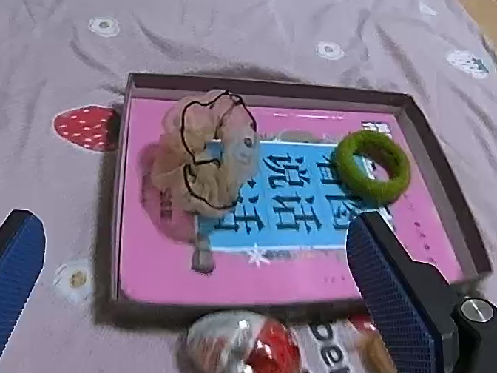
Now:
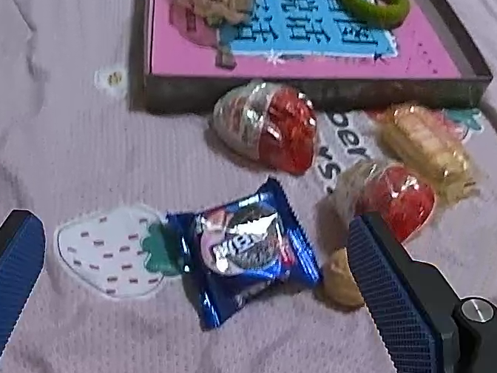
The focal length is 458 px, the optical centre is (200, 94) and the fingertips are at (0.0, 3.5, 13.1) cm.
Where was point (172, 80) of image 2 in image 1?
[144, 303]
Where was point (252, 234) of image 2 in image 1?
out of view
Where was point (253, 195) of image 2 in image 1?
out of view
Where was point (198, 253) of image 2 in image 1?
out of view
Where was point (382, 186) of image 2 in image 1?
out of view
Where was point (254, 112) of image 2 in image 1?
[234, 357]
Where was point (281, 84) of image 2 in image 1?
[265, 316]
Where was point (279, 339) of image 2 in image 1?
out of view
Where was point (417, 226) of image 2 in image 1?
out of view
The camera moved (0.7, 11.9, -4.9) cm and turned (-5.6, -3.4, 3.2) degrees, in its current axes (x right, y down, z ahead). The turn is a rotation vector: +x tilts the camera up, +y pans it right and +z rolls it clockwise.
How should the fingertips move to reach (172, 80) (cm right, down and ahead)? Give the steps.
Same point in image 1: (144, 303)
Lens distortion: too large to triangulate
Depth ≈ 32.9 cm
Right of the camera = (x - centre x) * depth / focal length = (172 - 200) * 32.9 / 458 = -2.0 cm
Down from the camera = (y - centre y) * depth / focal length = (80 - 94) * 32.9 / 458 = -1.0 cm
From the fingertips = (right, down, depth) - fingertips = (-2.0, -1.0, 32.9) - (0.0, 3.5, 13.1) = (-2.0, -4.5, 19.8) cm
If I closed now, would that point be between the fingertips? no
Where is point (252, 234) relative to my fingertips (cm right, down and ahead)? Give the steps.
Same point in image 1: out of view, so can't triangulate
Depth ≈ 24.8 cm
Right of the camera ≈ 2.9 cm
Down from the camera ≈ 7.8 cm
From the fingertips = (right, down, depth) - fingertips = (2.9, 7.8, 24.8) - (0.0, 3.5, 13.1) = (2.9, 4.3, 11.7) cm
If I closed now, would that point be between the fingertips? no
